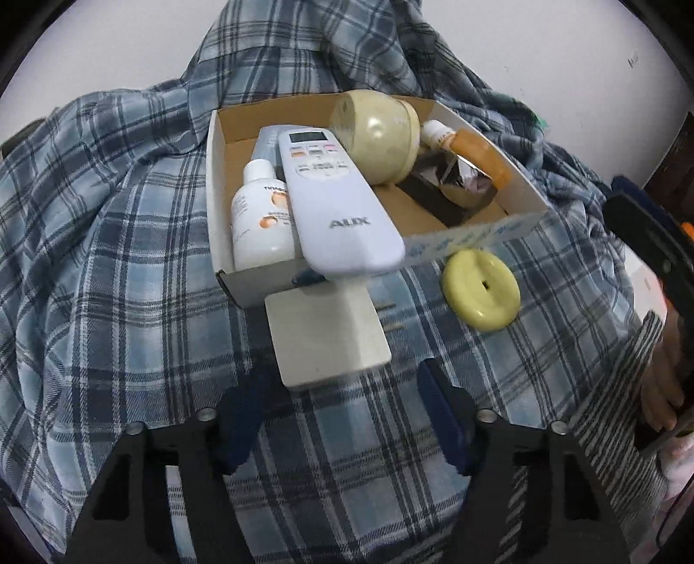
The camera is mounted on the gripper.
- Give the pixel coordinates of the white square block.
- (325, 334)
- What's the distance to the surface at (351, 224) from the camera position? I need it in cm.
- 10.5 cm
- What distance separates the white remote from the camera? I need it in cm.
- 11.2 cm
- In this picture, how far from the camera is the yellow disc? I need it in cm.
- 15.2 cm
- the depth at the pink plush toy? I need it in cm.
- I don't see the pink plush toy anywhere in the frame.
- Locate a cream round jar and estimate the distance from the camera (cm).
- (378, 135), 14.3 cm
